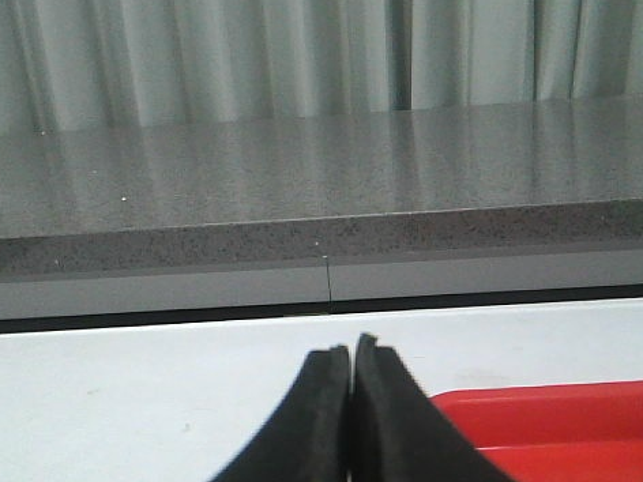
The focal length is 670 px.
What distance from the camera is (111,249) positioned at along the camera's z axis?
64.0 cm

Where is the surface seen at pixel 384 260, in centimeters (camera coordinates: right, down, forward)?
(6.1, 1.9, 63.5)

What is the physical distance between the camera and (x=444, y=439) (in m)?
0.087

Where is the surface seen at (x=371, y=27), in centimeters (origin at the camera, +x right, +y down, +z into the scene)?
(8.1, -34.5, 107.9)

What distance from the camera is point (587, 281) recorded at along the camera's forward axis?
2.075ft

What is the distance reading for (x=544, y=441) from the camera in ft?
1.414

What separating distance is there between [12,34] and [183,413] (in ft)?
2.889

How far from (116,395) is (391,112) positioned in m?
0.737

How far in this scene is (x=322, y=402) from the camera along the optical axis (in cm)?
10.1

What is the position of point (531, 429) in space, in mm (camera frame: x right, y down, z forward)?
(137, 123, 432)

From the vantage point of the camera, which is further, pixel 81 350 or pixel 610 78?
pixel 610 78

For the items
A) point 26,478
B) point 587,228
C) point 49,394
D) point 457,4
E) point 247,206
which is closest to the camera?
point 26,478

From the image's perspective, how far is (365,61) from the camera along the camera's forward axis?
110.5 centimetres

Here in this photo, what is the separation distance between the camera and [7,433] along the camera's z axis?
0.509 m

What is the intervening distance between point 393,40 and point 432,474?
1.080m

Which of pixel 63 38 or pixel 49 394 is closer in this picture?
pixel 49 394

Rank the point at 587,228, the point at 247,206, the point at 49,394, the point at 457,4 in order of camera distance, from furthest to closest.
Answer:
the point at 457,4 → the point at 247,206 → the point at 587,228 → the point at 49,394

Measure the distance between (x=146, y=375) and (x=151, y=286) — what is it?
0.112 m

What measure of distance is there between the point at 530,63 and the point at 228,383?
2.622ft

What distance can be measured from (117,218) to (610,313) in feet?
1.565

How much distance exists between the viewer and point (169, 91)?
1.155m

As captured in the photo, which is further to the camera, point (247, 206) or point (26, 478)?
point (247, 206)

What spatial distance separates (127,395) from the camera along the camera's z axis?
0.544 metres
